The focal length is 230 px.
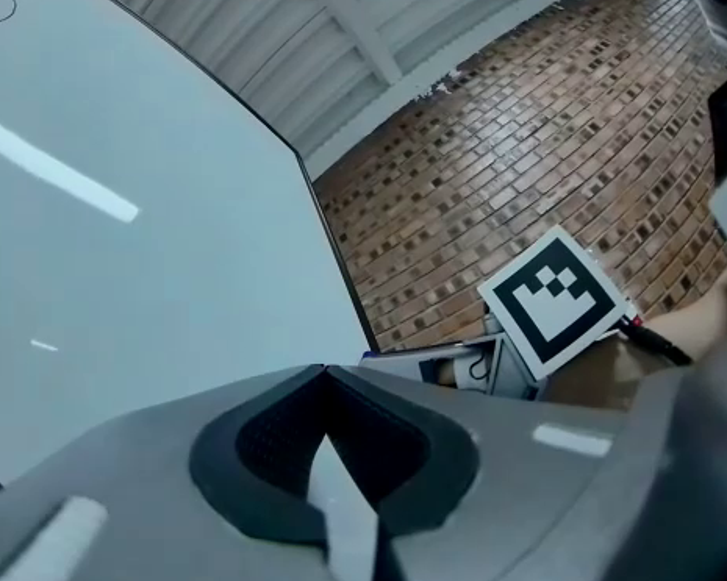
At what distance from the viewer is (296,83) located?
1073 millimetres

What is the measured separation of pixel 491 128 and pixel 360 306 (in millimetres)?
1085

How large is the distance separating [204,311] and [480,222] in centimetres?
97.2

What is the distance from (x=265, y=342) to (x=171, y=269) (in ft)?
0.22

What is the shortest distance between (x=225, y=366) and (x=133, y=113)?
18.4cm

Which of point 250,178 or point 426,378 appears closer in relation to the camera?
point 426,378

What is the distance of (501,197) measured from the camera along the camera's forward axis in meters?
0.84

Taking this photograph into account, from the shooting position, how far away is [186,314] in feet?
0.30

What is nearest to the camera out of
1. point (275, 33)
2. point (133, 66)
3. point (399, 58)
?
point (133, 66)

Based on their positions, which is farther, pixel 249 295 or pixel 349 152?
pixel 349 152

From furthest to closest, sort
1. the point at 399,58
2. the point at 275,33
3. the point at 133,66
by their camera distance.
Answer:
the point at 399,58, the point at 275,33, the point at 133,66

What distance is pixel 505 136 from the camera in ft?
2.73

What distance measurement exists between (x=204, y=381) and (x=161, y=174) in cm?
12.6

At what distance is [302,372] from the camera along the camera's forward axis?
96 millimetres

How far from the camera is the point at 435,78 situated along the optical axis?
101.1 centimetres

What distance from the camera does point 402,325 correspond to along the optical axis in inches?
37.94

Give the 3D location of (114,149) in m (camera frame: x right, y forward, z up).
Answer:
(-0.136, 0.071, 0.075)

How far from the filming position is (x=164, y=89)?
0.12 m

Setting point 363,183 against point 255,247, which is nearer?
point 255,247

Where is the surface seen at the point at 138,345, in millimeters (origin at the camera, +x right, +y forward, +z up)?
(-83, 65, -25)

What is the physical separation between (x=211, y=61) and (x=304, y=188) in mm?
1346

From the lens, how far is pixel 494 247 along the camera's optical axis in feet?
2.75

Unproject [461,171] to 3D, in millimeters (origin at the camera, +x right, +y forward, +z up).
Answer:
(439, 918, 493)
